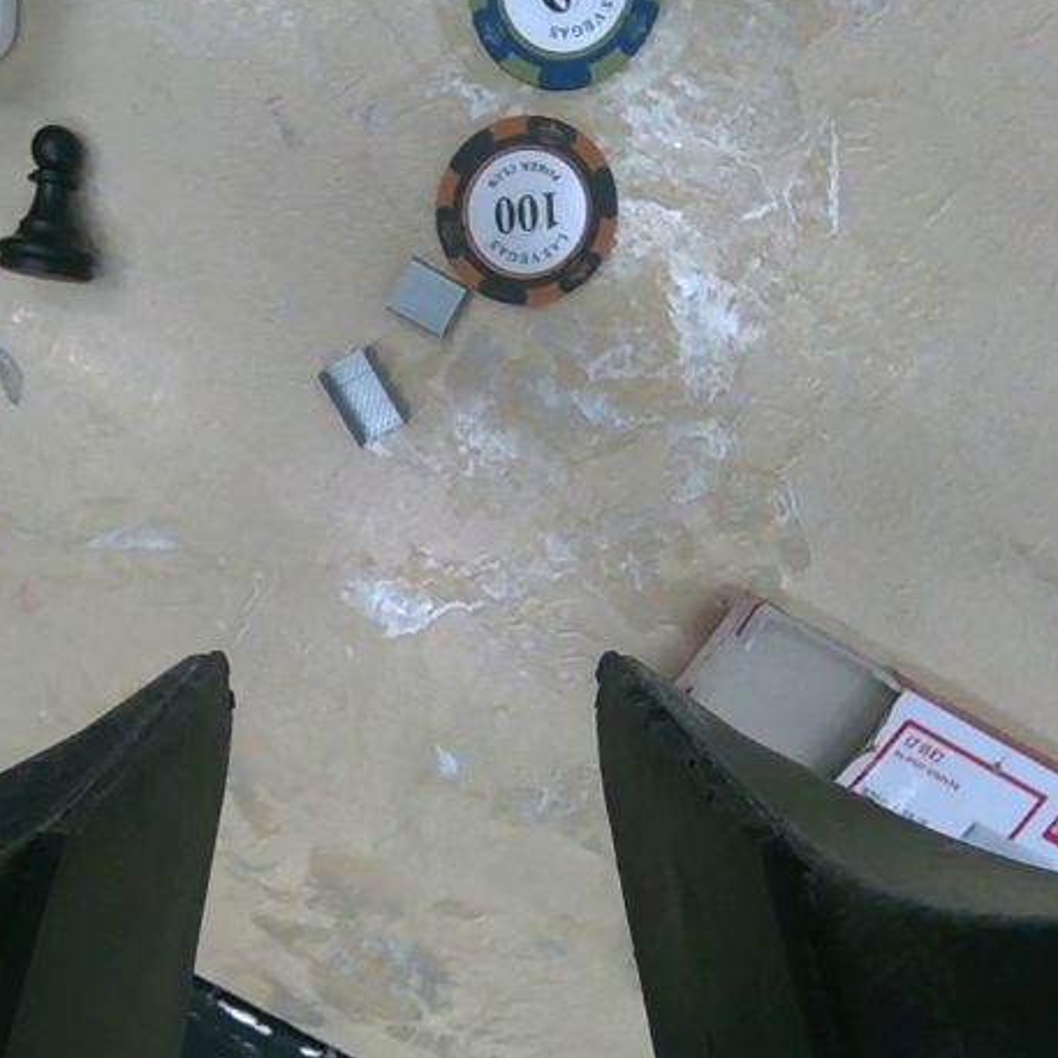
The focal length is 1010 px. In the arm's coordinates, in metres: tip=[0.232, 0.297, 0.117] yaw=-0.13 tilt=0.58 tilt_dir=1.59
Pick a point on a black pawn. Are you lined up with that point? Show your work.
Black pawn: at (42, 251)
Going straight down, the gripper lands at: (450, 557)
Offset right in the picture ≈ -0.087 m
Offset up in the picture ≈ 0.073 m
Picture right, in the arm's axes = (cos(yaw), sin(yaw)) = (cos(-0.13), sin(-0.13)) = (0.992, -0.130)
Picture up, in the arm's axes = (-sin(yaw), cos(yaw)) = (0.130, 0.992)
Move = offset right · picture right + offset up · picture up = -0.087 · (0.992, -0.130) + 0.073 · (0.130, 0.992) = (-0.077, 0.084) m
New position = tip + move = (0.232, 0.297) + (-0.077, 0.084) = (0.155, 0.381) m
Length of the move = √((-0.077)² + 0.084²) = 0.114 m
Lined up (within 0.02 m)? 0.114 ≥ 0.02, so no
